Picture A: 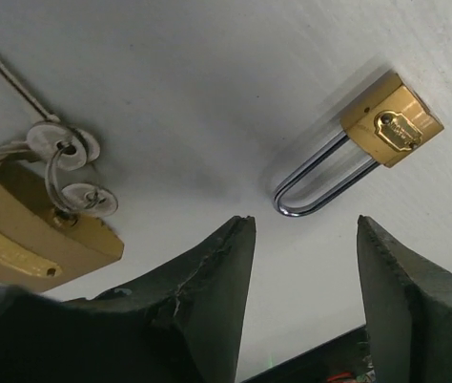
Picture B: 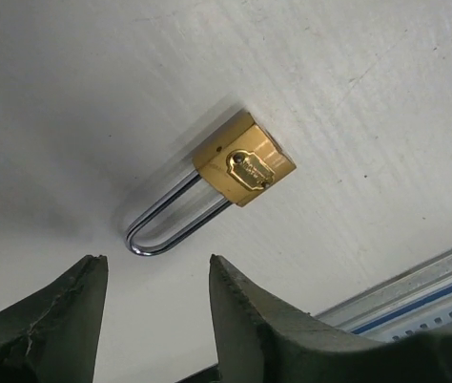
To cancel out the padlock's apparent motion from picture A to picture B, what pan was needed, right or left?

Left

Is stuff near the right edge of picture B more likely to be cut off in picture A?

Yes

